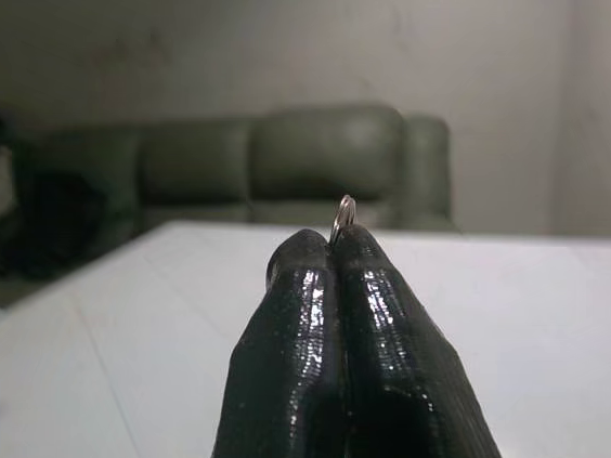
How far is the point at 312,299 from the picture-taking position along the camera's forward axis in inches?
2.70

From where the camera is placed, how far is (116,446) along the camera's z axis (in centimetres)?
28.6

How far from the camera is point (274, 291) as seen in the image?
0.235ft

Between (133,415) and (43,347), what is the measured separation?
6.26 inches

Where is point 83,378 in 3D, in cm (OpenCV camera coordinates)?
(-18.5, 12.4, 36.0)

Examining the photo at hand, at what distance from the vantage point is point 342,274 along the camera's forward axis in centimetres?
7.7

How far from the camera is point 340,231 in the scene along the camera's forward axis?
0.099 m

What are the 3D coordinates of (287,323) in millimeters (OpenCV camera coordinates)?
(-3, 14, 64)

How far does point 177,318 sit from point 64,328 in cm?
11.5

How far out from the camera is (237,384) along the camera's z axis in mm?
61

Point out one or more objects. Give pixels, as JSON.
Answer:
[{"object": "thin silver ring", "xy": [342, 213]}]

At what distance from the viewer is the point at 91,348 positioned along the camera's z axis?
40.7 cm

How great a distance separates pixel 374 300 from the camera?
6.9 cm
